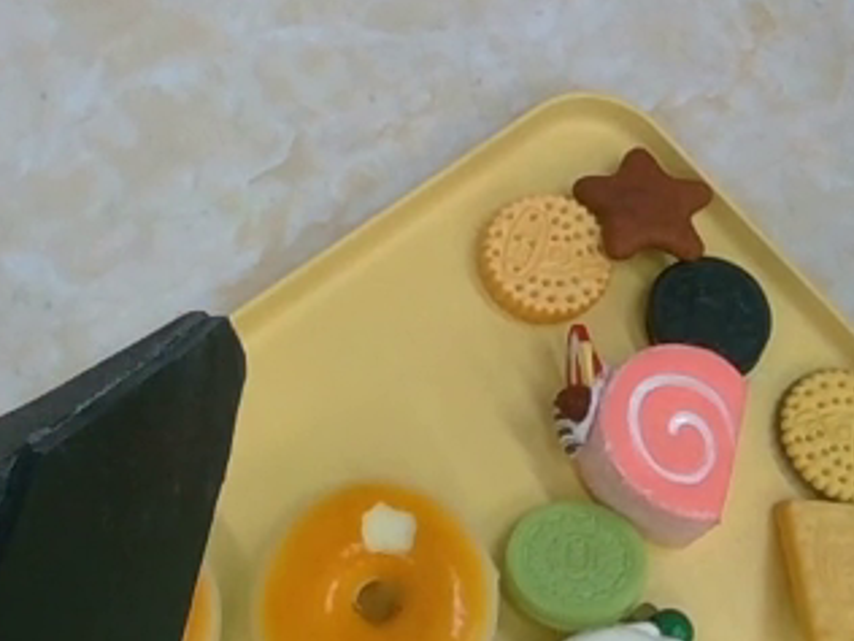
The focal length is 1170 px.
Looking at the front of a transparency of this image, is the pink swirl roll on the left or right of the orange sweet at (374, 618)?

right

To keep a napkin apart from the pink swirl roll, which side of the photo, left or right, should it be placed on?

left

